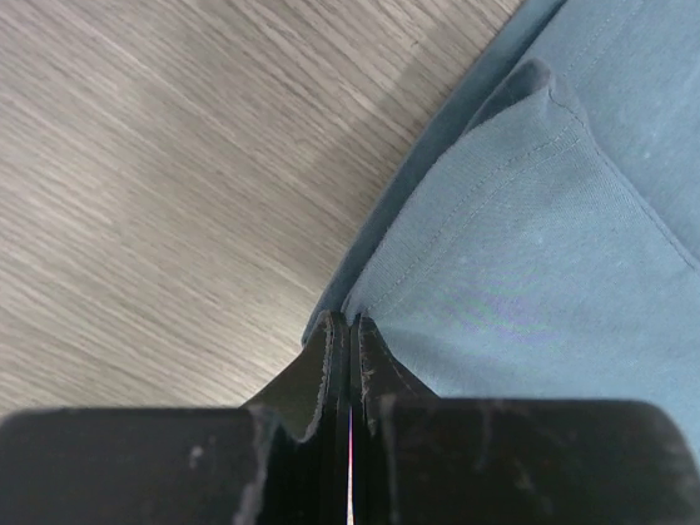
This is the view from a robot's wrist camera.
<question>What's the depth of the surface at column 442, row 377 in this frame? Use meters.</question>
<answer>That's 0.20 meters.</answer>
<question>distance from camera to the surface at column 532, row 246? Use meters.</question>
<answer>Roughly 0.18 meters from the viewpoint.</answer>
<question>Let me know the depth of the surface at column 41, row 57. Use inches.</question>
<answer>The surface at column 41, row 57 sits about 6 inches away.</answer>
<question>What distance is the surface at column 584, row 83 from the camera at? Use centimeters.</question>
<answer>About 17 centimeters from the camera.</answer>
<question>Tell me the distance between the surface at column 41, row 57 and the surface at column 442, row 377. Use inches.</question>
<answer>I'd say 7 inches.</answer>
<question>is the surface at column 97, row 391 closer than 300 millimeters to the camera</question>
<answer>yes</answer>
